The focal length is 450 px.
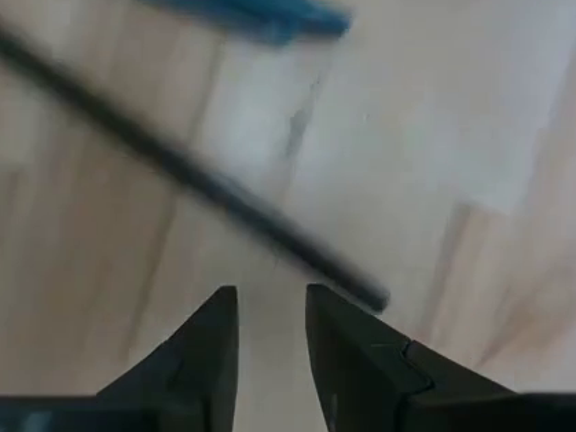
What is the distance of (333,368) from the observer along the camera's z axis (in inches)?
3.40

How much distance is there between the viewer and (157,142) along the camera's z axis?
4.13 inches

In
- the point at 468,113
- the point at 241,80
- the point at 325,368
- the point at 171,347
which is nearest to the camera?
the point at 171,347

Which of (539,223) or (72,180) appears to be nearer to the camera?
(72,180)

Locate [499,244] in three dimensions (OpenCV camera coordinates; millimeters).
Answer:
(64, 9, 145)

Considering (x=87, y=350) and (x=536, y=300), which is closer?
(x=87, y=350)

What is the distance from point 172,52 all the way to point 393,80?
6.0 centimetres

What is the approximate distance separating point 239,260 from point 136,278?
0.089 ft

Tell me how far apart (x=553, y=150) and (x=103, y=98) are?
133mm

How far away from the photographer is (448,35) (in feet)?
0.430

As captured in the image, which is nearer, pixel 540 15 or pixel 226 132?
pixel 226 132

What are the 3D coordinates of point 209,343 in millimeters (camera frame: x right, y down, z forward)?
(-13, 21, 71)

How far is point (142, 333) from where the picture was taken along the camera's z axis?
0.110 meters

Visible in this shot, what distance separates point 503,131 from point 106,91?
0.371 ft

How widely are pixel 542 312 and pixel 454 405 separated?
0.120m

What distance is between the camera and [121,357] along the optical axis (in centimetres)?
10.9

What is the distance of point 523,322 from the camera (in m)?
0.151

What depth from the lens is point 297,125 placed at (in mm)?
119

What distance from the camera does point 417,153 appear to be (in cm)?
13.2

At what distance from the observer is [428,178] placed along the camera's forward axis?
0.438ft

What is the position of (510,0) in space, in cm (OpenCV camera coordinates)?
(6.3, -6.1, 13.7)

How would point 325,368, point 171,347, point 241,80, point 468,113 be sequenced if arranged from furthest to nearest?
point 468,113
point 241,80
point 325,368
point 171,347

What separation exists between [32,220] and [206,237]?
0.139ft
